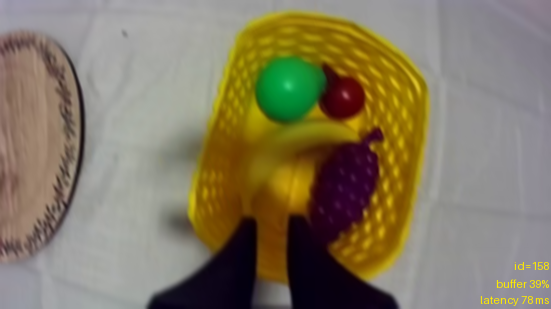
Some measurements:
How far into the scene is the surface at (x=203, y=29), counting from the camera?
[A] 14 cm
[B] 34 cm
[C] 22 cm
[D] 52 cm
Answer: [B]
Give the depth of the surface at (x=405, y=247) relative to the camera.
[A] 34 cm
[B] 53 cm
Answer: [A]
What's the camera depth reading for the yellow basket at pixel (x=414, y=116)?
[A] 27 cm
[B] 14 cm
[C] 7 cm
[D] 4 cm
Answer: [A]
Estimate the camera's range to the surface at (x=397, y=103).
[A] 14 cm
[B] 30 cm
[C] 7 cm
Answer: [B]
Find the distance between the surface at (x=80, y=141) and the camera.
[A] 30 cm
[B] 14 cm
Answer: [A]
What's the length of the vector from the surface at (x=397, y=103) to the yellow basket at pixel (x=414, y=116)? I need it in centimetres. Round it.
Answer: 3 cm.
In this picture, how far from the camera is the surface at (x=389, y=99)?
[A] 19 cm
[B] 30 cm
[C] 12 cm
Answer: [B]
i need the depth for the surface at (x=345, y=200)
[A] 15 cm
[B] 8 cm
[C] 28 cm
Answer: [C]
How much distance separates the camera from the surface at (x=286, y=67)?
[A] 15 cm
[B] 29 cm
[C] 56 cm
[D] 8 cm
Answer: [B]
